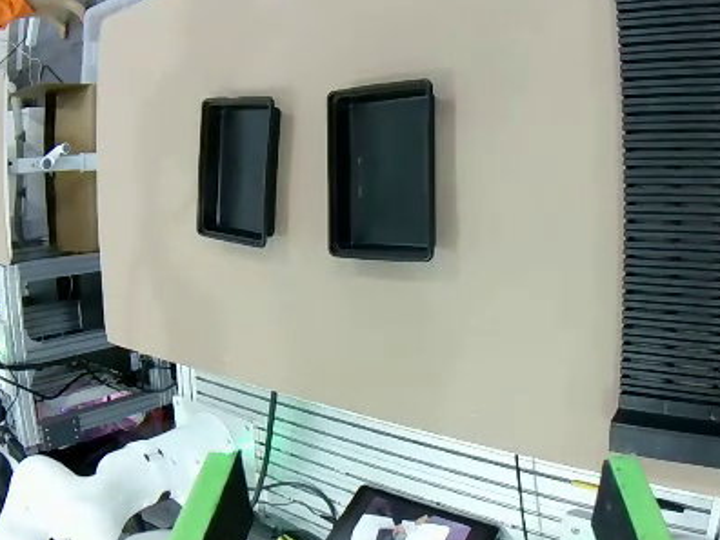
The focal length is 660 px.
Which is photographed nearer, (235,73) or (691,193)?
(691,193)

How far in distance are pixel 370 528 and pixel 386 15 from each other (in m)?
0.706

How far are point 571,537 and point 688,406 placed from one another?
33.2 centimetres

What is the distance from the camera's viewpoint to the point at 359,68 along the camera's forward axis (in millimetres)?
732

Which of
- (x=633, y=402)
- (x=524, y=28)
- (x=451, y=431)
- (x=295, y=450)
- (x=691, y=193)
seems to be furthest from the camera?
(x=295, y=450)

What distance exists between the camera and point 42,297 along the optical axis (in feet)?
8.257

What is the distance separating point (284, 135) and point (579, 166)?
38.8 cm

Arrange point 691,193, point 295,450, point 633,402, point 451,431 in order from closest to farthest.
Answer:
point 691,193, point 633,402, point 451,431, point 295,450

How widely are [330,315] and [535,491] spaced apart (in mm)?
356

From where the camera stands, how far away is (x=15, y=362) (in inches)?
73.63

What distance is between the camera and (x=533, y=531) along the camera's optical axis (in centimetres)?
81.1

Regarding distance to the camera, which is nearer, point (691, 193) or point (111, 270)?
point (691, 193)

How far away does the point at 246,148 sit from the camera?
2.826ft

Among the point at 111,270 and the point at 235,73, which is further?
the point at 111,270

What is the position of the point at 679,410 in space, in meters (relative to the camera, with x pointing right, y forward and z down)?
(0.285, 0.525, 0.125)

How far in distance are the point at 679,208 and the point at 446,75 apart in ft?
0.925

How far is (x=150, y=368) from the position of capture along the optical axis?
2.605m

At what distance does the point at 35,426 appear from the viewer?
6.401ft

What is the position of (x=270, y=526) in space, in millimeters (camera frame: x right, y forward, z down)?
(-172, 1131, 470)

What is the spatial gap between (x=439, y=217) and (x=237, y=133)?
33.7cm

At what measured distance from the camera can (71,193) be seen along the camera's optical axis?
2261 millimetres

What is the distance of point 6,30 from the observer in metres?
3.118

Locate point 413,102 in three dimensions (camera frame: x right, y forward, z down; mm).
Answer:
(57, 693, -183)
